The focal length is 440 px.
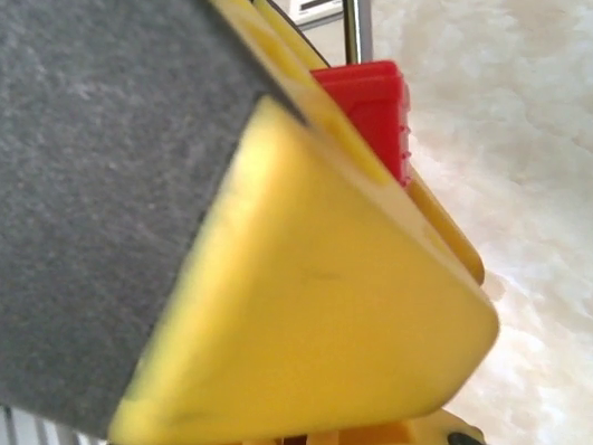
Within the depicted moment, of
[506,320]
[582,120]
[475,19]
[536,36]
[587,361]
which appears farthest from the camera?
[475,19]

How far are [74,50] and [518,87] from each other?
34.8 cm

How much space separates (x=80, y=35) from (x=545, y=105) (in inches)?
13.33

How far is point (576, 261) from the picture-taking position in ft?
0.845

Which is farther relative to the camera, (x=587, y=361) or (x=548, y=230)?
(x=548, y=230)

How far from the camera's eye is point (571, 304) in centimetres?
24.9

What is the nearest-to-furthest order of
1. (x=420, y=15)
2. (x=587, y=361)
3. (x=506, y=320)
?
(x=587, y=361) < (x=506, y=320) < (x=420, y=15)

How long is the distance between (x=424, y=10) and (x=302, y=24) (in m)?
0.118

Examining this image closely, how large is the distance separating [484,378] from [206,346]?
9.94 inches

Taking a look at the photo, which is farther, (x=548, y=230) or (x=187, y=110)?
(x=548, y=230)

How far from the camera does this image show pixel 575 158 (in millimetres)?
283

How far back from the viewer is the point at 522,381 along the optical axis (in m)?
0.242

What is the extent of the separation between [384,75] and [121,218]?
0.034m

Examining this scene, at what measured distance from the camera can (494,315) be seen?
49 mm

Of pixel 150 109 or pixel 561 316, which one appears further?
pixel 561 316

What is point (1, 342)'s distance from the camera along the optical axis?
4.3 cm

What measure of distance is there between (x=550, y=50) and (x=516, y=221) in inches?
5.54

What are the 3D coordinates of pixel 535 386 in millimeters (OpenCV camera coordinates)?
(129, 88, 239)

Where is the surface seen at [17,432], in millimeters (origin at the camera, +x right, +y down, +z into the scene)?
(-236, 177, 360)

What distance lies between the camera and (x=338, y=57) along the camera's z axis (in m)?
0.407

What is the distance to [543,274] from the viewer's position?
0.857 feet

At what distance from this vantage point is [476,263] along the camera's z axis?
2.85 inches

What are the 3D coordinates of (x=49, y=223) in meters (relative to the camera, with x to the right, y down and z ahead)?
(-0.022, 0.000, 0.038)
